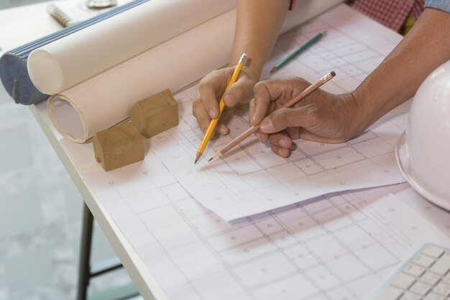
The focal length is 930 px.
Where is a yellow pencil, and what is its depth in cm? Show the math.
Position in the image: (220, 108)
Edge pixels: (194, 162), (244, 53)
Apparent span = sqrt((244 - 194)^2 + (162 - 53)^2) = 120 px
Real span: about 14.1 cm
Distance = focal length * real span / apparent span = 930 * 14.1 / 120 = 109.3 cm
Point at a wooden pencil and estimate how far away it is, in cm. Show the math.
Position in the image: (285, 106)
Edge pixels: (208, 160), (334, 73)
Apparent span = sqrt((334 - 208)^2 + (160 - 73)^2) = 153 px
Real span: about 17.8 cm
Distance = focal length * real span / apparent span = 930 * 17.8 / 153 = 108.2 cm
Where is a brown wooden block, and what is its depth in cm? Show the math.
Position in the image: (118, 146)
Edge pixels: (94, 153), (143, 139)
Apparent span = sqrt((143 - 94)^2 + (153 - 139)^2) = 51 px
Real span: about 5.8 cm
Distance = focal length * real span / apparent span = 930 * 5.8 / 51 = 105.8 cm
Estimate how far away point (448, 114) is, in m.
0.956
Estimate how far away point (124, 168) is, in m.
1.065
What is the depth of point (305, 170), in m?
1.059
